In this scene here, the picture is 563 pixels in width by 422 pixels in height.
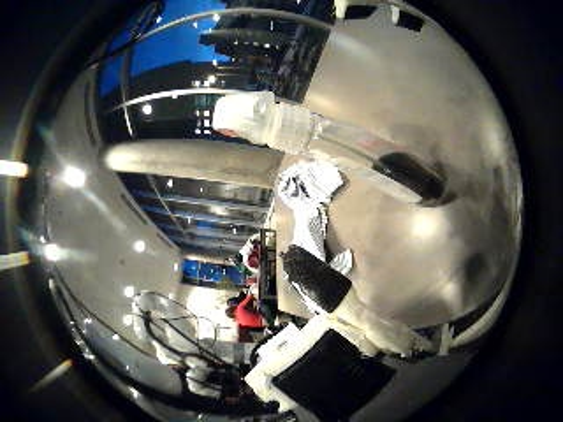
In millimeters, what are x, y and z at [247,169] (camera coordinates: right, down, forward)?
(-459, -554, 1859)

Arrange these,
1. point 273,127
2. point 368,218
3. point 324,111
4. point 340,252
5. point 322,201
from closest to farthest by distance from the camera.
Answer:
point 273,127 < point 368,218 < point 340,252 < point 322,201 < point 324,111

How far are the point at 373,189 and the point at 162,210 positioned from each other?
549.7cm

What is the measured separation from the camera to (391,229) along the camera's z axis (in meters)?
0.16

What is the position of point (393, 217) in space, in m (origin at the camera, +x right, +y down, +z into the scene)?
(0.174, 0.014, 0.162)

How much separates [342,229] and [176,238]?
685.5 centimetres

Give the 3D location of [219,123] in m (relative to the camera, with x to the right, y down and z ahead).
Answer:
(-0.035, -0.049, 0.066)

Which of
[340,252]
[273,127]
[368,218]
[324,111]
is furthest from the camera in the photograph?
[324,111]

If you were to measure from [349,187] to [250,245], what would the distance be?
185.9 cm

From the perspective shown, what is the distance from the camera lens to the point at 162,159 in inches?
60.59

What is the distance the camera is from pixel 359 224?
23.2 centimetres

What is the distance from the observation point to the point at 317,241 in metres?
0.28

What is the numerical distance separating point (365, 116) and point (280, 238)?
0.69 m

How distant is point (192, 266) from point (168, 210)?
4277 millimetres

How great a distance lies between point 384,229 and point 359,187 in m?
0.10

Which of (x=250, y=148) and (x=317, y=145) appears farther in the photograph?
(x=250, y=148)

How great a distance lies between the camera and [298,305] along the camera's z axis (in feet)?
1.31

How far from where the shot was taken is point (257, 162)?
6.094 feet

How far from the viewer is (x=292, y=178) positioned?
44.4 cm

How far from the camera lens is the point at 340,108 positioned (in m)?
0.31

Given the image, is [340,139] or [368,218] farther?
[368,218]

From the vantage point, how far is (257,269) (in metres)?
1.78
